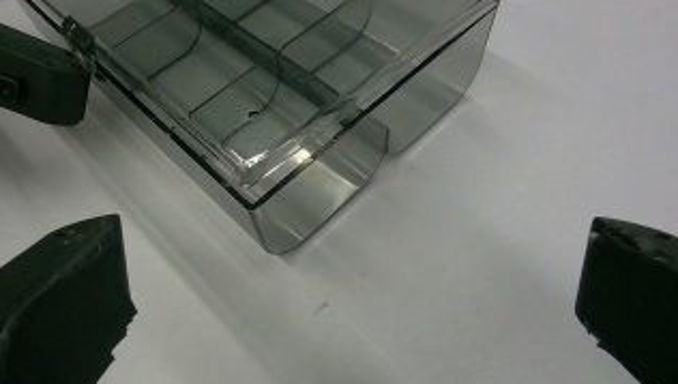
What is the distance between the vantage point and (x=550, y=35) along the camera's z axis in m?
0.23

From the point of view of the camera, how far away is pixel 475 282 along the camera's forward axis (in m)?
0.17

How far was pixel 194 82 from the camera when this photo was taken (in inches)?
8.62

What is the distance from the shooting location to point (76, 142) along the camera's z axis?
0.683ft

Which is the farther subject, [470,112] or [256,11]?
[256,11]

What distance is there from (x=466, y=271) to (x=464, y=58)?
8.1 centimetres

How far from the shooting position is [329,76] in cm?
21.9

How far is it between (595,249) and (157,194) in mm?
161

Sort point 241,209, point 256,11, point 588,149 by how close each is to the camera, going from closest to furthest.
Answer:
1. point 241,209
2. point 588,149
3. point 256,11

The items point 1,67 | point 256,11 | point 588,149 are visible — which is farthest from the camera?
point 256,11

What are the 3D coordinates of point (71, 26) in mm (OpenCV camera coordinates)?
(-104, -64, 176)

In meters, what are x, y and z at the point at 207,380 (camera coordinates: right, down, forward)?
(-0.044, 0.063, 0.151)

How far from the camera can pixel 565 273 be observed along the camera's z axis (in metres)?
0.17

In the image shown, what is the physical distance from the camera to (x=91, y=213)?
0.614 feet

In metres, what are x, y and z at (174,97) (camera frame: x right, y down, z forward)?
(-0.077, -0.044, 0.215)

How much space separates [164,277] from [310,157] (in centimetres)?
7.8

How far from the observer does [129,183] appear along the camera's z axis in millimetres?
194

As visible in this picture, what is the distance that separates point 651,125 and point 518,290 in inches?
3.81

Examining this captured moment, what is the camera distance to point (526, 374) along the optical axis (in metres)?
0.15

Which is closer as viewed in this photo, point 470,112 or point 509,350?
point 509,350

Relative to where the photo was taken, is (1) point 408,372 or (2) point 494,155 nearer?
(1) point 408,372

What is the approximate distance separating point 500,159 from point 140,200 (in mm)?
149

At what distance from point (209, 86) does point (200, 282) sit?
9.7 centimetres
